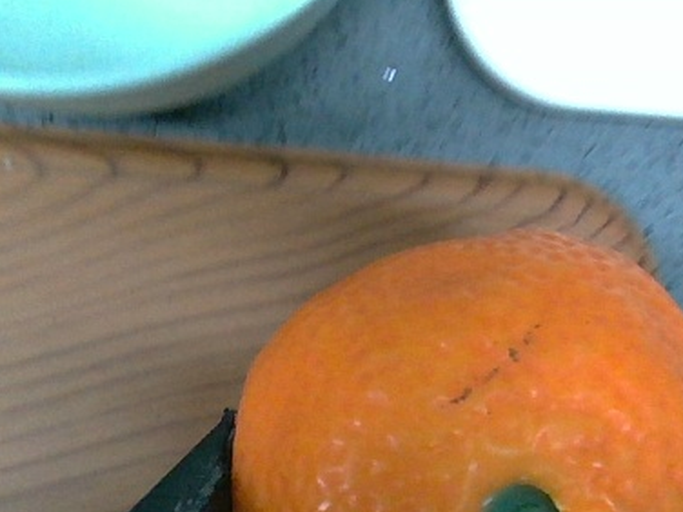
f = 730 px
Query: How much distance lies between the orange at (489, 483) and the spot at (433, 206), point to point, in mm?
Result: 107
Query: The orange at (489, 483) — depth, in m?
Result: 0.070
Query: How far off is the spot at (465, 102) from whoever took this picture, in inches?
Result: 7.4
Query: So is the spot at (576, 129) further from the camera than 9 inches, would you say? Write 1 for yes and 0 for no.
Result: 0
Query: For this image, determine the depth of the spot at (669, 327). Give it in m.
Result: 0.082
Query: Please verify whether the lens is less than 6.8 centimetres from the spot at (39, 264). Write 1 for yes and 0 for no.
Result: 0
